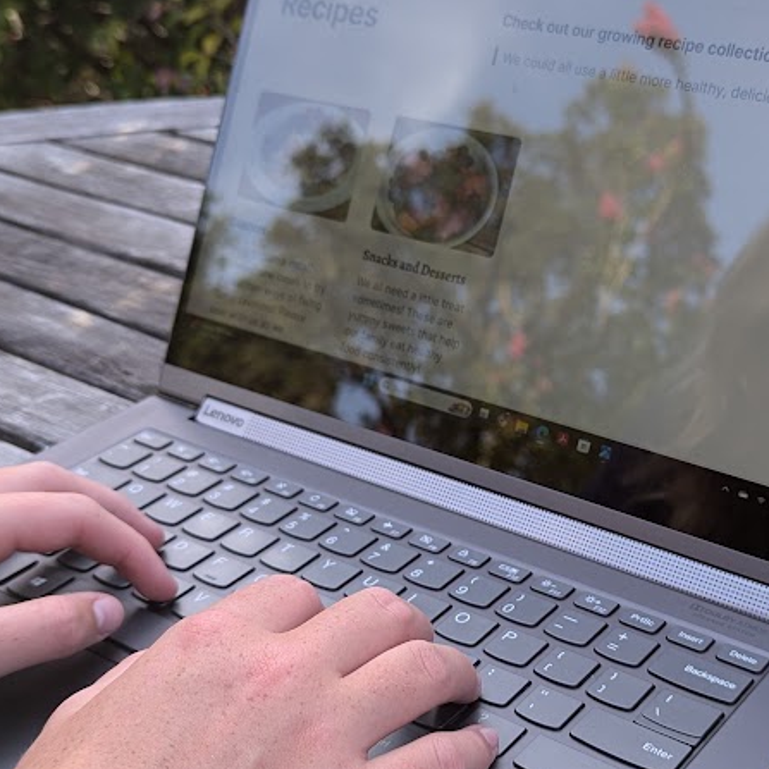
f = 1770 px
Prompt: the camera and the laptop at 544,418 less than 42 inches apart?
Response: Yes

Prompt: If you measured straight from the laptop keyboard at 498,609 to the laptop at 544,418 with a ruler, what would you get? Answer in inches. Roughly is fine.
Response: Around 3 inches

Prompt: How far off is the laptop keyboard at 498,609 from whoever took this picture? Answer in inches. Roughly is fine.
Response: Around 22 inches

Prompt: How far into the scene is the spot at pixel 537,420, counting from the camera? Answer in inches. Roughly is fine.
Response: Around 24 inches

Prompt: Please estimate how far the spot at pixel 499,66 lies from the spot at pixel 332,50. Answer in inches. Roughly is fine.
Response: Around 3 inches

Prompt: Give me the depth of the spot at pixel 386,267. Answer in inches. Roughly is fine.
Response: Around 26 inches

Prompt: Tell me how far into the scene the spot at pixel 499,66 sits, measured from the camera. Answer in inches. Roughly is fine.
Response: Around 25 inches

